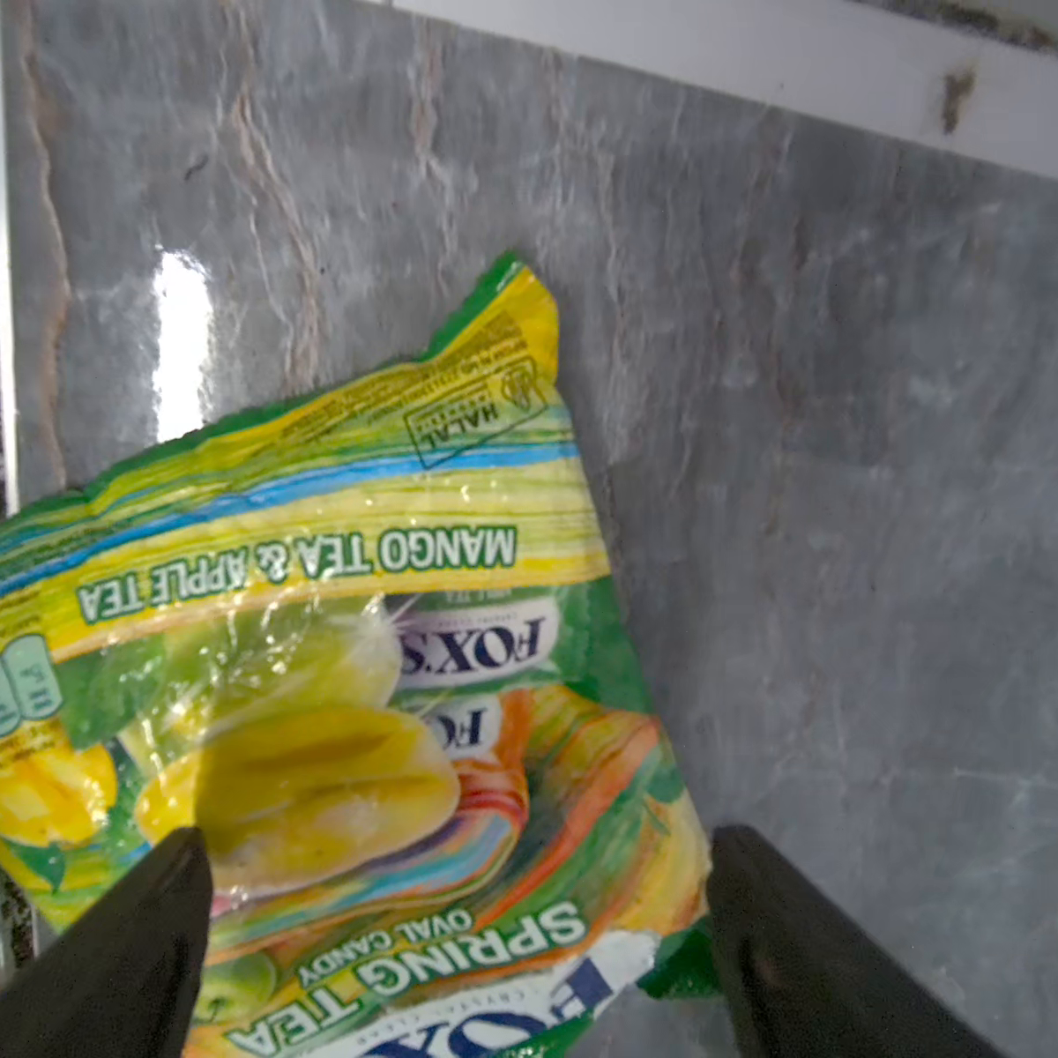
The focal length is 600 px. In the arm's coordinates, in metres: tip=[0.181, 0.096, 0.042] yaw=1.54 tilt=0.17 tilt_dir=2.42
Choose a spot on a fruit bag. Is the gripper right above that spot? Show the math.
Fruit bag: pixel (294, 644)
Spot straight below the gripper: (448, 825)
Gap right in the image: about -0.023 m
Gap up in the image: about 0.032 m
Image right, in the arm's axes = (cos(yaw), sin(yaw)) = (cos(1.54), sin(1.54)) = (0.031, 1.000)
Image up, in the arm's axes = (-sin(yaw), cos(yaw)) = (-1.000, 0.031)
Move = gap right * image right + gap up * image up = -0.023 * (0.031, 1.000) + 0.032 * (-1.000, 0.031) = (-0.033, -0.022) m
Goal = tip + move = (0.181, 0.096) + (-0.033, -0.022) = (0.148, 0.074) m
Length of the move = sqrt((-0.033)^2 + (-0.022)^2) = 0.040 m
Lined up (within 0.02 m)? 0.040 >= 0.02, so no
